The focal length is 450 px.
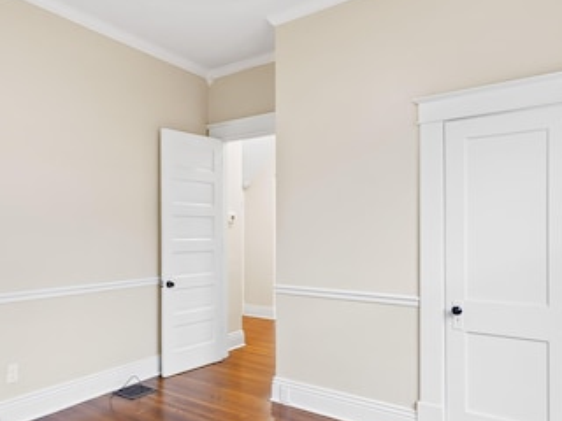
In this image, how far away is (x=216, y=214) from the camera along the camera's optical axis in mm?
4467

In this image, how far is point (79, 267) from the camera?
3.22m

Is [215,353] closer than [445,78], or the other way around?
[445,78]

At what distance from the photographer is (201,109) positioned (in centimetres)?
458

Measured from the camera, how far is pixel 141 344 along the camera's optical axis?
374cm

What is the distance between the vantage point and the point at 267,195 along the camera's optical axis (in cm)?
721

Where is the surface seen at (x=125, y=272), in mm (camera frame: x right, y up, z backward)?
(-1344, -534, -3632)

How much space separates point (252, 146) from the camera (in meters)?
6.75

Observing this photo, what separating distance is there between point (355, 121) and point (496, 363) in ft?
5.63

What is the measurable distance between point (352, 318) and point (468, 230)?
3.03ft

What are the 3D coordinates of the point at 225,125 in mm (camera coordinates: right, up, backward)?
(-600, 856, -4540)

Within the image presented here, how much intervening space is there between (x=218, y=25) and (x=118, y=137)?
122cm

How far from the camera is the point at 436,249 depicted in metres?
3.02

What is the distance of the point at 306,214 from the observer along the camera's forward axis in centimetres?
347

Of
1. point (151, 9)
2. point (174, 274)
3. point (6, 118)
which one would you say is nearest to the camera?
point (6, 118)

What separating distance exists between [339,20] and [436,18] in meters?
0.63

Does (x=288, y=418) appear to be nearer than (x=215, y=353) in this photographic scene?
Yes

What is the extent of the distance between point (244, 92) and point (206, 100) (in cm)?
46

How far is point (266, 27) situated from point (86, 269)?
2428 millimetres

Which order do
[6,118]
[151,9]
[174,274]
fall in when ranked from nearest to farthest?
1. [6,118]
2. [151,9]
3. [174,274]

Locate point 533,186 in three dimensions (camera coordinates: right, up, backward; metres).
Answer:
(1.31, 0.12, -2.82)

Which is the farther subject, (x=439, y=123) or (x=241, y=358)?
(x=241, y=358)

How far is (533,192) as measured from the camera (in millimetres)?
2817
